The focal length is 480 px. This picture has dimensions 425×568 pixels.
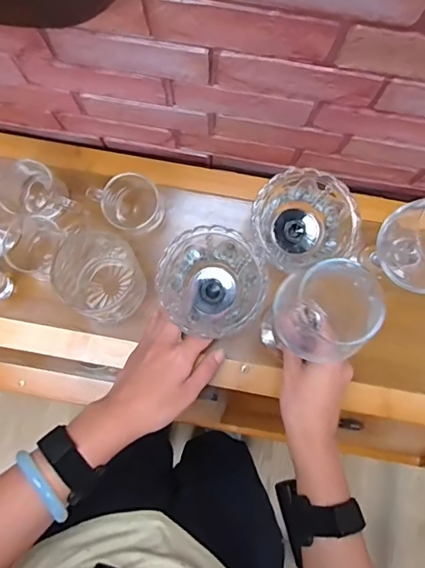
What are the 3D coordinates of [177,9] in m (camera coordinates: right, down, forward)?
(-0.023, -0.179, 0.290)

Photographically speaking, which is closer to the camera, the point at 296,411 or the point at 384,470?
the point at 296,411

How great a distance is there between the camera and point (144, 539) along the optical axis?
0.434m

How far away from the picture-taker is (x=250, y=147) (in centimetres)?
48.7

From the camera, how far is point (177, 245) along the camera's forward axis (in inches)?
16.65

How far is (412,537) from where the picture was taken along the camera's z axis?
4.211 feet

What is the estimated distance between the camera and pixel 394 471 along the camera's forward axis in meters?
1.299

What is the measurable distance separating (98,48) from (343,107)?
0.199 m

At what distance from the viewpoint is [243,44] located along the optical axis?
31.5 centimetres

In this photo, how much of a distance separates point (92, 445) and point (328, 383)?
20.3 cm

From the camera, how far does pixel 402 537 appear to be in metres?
1.290

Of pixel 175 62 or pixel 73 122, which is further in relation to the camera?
pixel 73 122

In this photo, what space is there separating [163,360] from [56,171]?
246mm

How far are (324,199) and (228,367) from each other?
0.635 ft

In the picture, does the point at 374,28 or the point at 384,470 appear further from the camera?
the point at 384,470

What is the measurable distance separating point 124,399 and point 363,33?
1.132ft

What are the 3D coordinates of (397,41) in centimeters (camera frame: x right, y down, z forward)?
(11.8, -15.4, 28.3)

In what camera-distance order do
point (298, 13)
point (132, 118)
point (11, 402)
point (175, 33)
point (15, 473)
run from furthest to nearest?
point (11, 402) > point (132, 118) > point (15, 473) > point (175, 33) > point (298, 13)

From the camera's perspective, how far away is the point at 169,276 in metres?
0.423

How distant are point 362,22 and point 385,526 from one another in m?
1.332

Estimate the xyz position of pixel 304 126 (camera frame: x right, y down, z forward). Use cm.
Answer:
(8.3, -14.3, 41.3)

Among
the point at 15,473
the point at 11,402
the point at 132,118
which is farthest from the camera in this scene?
the point at 11,402

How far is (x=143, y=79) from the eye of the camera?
38.6 centimetres
